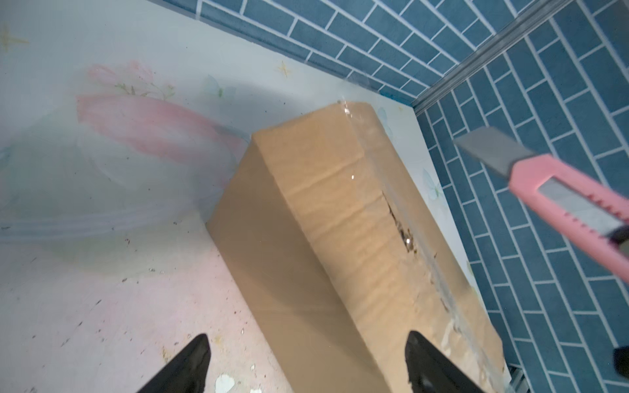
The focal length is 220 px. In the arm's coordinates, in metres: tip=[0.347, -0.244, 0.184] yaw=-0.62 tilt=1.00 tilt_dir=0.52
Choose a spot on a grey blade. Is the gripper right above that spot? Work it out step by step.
Grey blade: pixel (494, 146)
Going straight down, the gripper lands at: (211, 327)
Gap right in the image ≈ 0.106 m
Gap up in the image ≈ 0.101 m
Image right, in the arm's axes = (cos(yaw), sin(yaw)) = (cos(-0.62), sin(-0.62)) = (0.814, -0.581)
Image up, in the arm's axes = (-sin(yaw), cos(yaw)) = (0.581, 0.814)
Move = gap right · image right + gap up · image up = 0.106 · (0.814, -0.581) + 0.101 · (0.581, 0.814) = (0.145, 0.021) m
New position = tip + move = (0.347, -0.244) + (0.145, 0.021) = (0.492, -0.223) m
Distance to move = √(0.145² + 0.021²) = 0.147 m
Lined up (within 0.02 m)? 0.147 ≥ 0.02, so no
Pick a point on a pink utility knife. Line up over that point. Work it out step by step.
Pink utility knife: pixel (542, 179)
Going straight down, the gripper lands at: (211, 327)
Gap right in the image ≈ 0.115 m
Gap up in the image ≈ 0.076 m
Image right, in the arm's axes = (cos(yaw), sin(yaw)) = (cos(-0.62), sin(-0.62)) = (0.814, -0.581)
Image up, in the arm's axes = (-sin(yaw), cos(yaw)) = (0.581, 0.814)
Move = gap right · image right + gap up · image up = 0.115 · (0.814, -0.581) + 0.076 · (0.581, 0.814) = (0.138, -0.005) m
New position = tip + move = (0.347, -0.244) + (0.138, -0.005) = (0.485, -0.249) m
Distance to move = √(0.138² + (-0.005)²) = 0.138 m
Lined up before the move (within 0.02 m)? 0.138 ≥ 0.02, so no
